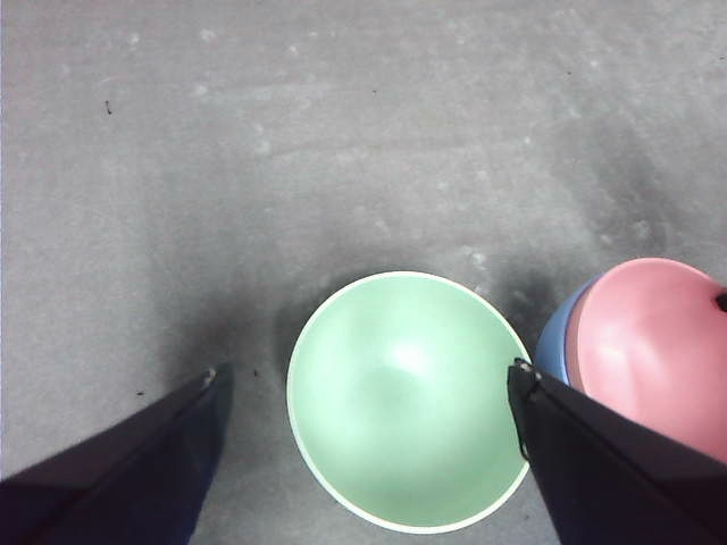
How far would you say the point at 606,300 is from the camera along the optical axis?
14.12 inches

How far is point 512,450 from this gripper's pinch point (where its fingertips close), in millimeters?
202

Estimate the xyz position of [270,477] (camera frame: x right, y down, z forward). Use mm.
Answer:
(-65, 131, 332)

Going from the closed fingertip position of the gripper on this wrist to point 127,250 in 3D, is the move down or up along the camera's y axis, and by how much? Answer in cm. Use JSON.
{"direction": "up", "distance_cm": 4.4}

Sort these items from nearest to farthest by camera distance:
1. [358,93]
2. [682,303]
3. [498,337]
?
[498,337]
[682,303]
[358,93]

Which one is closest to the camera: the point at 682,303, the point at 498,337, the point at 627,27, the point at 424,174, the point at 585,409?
the point at 585,409

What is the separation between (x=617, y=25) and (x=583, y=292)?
1.546 ft

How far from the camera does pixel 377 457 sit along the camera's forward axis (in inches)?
12.86

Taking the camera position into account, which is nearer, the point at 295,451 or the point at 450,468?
the point at 450,468

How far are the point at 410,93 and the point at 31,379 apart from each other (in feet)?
1.31

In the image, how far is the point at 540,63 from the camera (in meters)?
0.57

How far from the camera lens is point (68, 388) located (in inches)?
13.17

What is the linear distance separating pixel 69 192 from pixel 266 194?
14.8 centimetres

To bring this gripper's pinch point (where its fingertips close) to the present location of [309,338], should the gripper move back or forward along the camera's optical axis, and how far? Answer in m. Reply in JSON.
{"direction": "forward", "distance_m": 0.173}

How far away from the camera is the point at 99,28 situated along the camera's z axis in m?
0.48

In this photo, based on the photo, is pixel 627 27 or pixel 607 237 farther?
pixel 627 27

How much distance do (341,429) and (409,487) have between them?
0.180 ft

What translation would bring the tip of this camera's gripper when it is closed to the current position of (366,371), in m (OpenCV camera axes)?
(-0.004, 0.043, 0.234)

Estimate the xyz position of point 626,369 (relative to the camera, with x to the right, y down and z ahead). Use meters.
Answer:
(0.182, 0.069, 0.371)

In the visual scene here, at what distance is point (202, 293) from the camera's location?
38.0cm

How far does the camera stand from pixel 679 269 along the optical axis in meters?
0.34

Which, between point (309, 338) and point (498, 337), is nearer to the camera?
point (309, 338)

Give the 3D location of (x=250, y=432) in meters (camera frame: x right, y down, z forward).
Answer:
(-0.081, 0.105, 0.342)

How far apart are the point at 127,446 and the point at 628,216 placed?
1.641 ft

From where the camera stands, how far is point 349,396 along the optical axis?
1.157ft

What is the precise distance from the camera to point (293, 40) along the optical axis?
0.52 meters

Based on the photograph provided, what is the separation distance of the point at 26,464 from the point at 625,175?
21.48 inches
